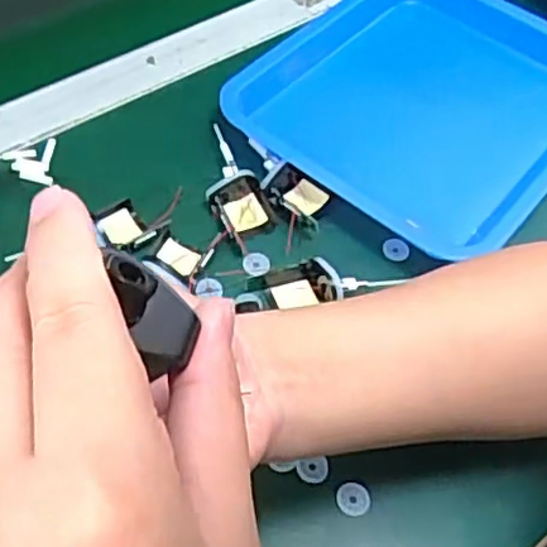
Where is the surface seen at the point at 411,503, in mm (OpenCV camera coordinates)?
(72, 122, 421)

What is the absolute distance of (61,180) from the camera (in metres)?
0.517

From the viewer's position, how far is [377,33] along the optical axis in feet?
2.144

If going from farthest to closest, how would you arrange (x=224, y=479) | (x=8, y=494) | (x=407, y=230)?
(x=407, y=230) > (x=224, y=479) > (x=8, y=494)

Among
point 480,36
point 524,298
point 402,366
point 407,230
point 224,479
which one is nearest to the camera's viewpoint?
point 224,479

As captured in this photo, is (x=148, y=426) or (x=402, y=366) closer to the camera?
(x=148, y=426)

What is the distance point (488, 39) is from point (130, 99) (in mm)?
317

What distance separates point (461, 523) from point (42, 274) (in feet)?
1.047

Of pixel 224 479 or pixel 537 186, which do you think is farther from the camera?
pixel 537 186

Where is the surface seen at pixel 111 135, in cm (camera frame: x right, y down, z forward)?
(-11.9, -10.1, 54.2)

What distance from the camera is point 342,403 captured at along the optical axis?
1.113ft

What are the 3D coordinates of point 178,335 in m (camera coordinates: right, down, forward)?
(-0.024, 0.016, 0.192)

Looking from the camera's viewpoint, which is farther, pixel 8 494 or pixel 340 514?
pixel 340 514

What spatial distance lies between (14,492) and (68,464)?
0.036ft

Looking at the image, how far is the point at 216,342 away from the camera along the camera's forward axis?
198 millimetres

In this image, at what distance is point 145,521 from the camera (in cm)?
13.2

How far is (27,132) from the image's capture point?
526 mm

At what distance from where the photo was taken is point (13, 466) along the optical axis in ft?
0.448

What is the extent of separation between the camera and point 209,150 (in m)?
0.541

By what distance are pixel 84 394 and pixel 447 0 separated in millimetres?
620

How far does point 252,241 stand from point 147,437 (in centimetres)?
36.4

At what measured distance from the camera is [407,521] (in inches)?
16.35

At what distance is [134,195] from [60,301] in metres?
0.357
